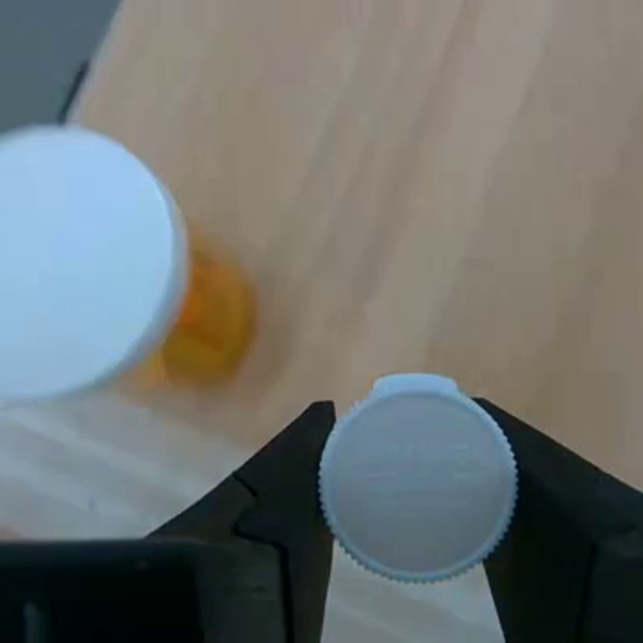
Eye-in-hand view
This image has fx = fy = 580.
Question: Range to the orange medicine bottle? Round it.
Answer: 8 cm

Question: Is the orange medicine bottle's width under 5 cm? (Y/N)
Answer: Y

